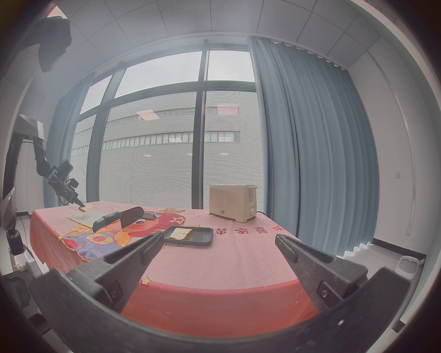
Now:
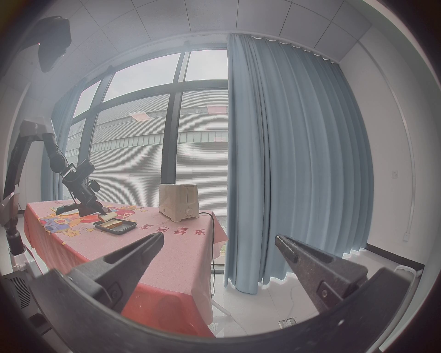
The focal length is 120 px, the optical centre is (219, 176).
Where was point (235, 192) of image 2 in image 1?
[270, 191]
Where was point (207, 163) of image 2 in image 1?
[237, 163]
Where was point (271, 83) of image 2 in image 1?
[294, 88]
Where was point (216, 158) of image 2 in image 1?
[246, 158]
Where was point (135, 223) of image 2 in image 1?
[211, 229]
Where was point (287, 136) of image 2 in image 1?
[311, 139]
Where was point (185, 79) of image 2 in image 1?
[208, 78]
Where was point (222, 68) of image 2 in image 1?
[245, 70]
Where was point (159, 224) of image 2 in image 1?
[231, 227]
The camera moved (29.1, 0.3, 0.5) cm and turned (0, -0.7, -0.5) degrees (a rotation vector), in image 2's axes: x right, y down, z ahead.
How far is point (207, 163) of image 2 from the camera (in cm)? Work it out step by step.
In image 1: (237, 163)
Lens distortion: small
With the camera's turn undone = (237, 163) rotated by (0, 0.7, 0.5) degrees = (239, 163)
Shift in x = 239 - 207 = 32 px
Pixels from centre = 239 - 219 = 20 px
Depth = (focal length * move right - pixels from centre * move ahead) / shift = (120 * 29.1 - 20 * 0.5) / 32 = (3492 - 10) / 32 = 3482 / 32 = 108.8 cm
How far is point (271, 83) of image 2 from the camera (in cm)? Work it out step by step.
In image 1: (294, 88)
Lens distortion: too large to triangulate
Estimated depth: about 93.2 cm
